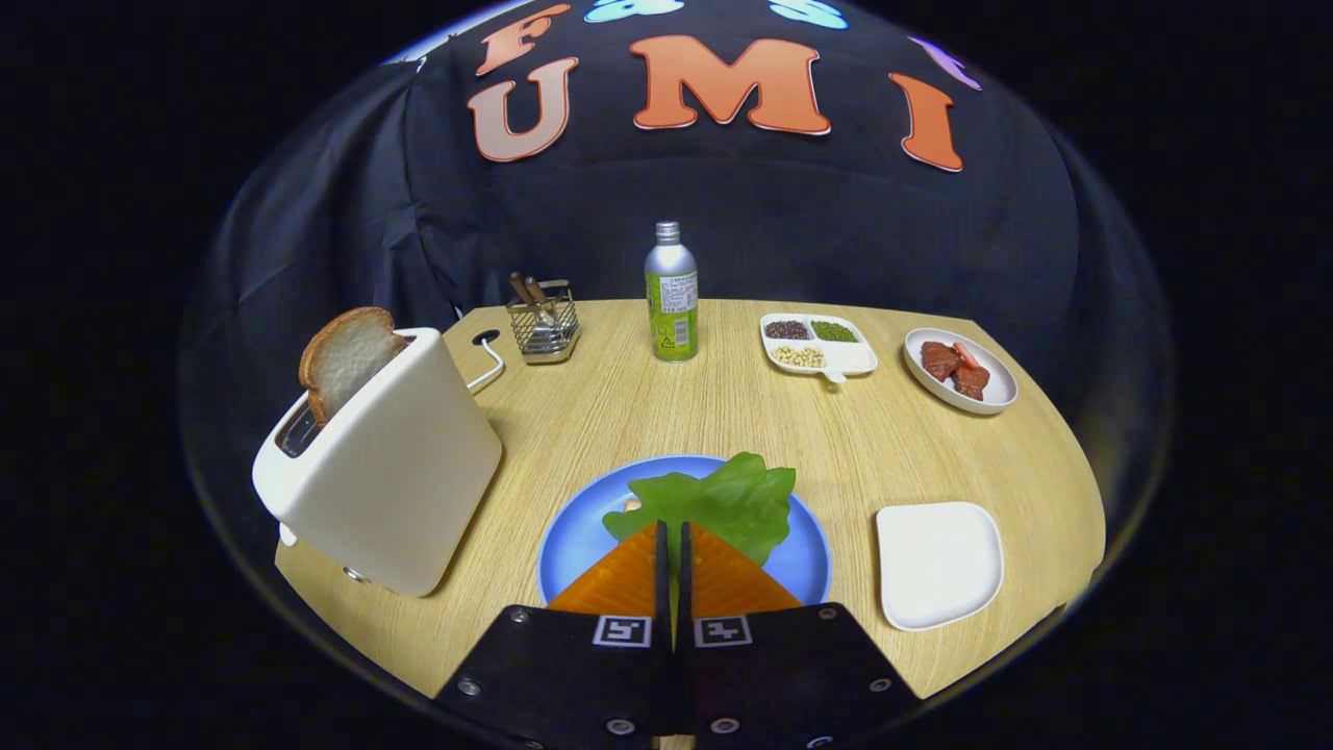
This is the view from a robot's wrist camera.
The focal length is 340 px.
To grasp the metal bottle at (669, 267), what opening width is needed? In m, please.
0.061 m

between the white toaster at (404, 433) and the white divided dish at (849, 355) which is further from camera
the white divided dish

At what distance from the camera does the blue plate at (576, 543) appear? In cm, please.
22.2 cm

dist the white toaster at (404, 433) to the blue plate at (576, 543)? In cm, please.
15.3 cm

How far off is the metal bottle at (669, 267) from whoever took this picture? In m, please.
0.368 m

